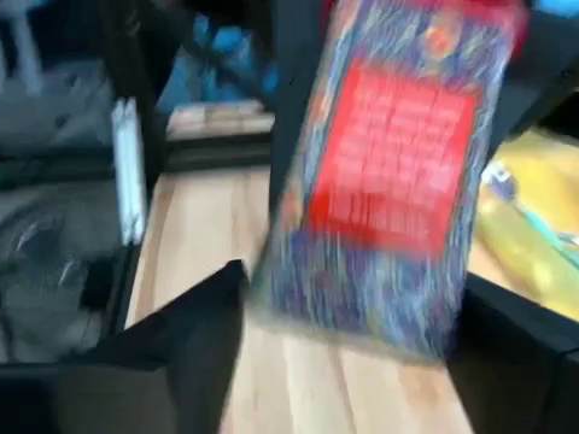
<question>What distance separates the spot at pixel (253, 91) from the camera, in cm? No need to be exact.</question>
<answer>47 cm</answer>
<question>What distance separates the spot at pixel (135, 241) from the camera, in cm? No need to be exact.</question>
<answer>44 cm</answer>
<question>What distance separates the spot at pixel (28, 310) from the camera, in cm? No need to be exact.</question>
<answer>105 cm</answer>
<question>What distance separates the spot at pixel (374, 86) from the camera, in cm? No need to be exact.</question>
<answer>8 cm</answer>
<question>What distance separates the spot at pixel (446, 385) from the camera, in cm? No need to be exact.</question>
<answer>31 cm</answer>
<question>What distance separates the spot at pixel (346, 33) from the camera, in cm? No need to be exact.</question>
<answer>9 cm</answer>
